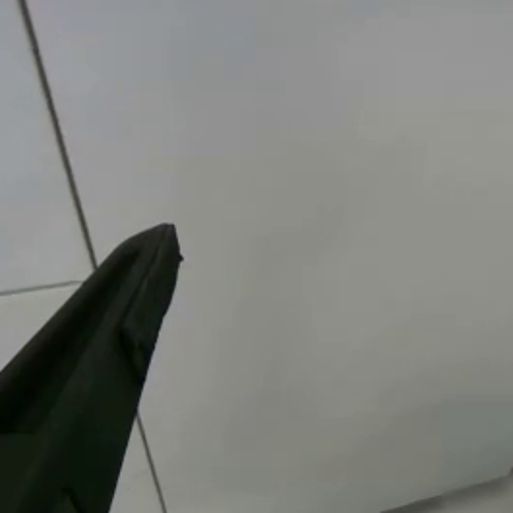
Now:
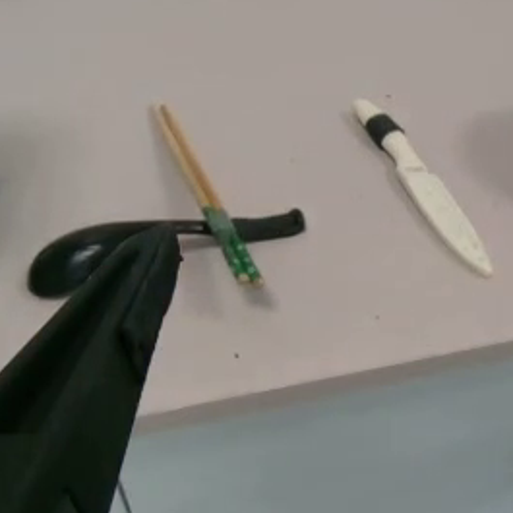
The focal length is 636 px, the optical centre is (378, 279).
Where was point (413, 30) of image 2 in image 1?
out of view
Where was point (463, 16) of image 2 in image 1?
out of view
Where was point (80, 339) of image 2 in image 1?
on the gripper
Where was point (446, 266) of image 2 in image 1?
out of view
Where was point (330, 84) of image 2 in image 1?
out of view
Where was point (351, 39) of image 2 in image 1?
out of view
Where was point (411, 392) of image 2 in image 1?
out of view
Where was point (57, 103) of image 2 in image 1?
out of view
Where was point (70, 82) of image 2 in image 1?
out of view
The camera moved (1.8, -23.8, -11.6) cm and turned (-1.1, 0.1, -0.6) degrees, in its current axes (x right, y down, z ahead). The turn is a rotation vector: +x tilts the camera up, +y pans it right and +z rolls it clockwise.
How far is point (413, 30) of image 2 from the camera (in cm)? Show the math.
Match in image 1: out of view, so can't triangulate
Depth by eye ≈ 68.7 cm
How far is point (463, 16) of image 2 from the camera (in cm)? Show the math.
Match in image 1: out of view, so can't triangulate
Depth by eye ≈ 73.2 cm
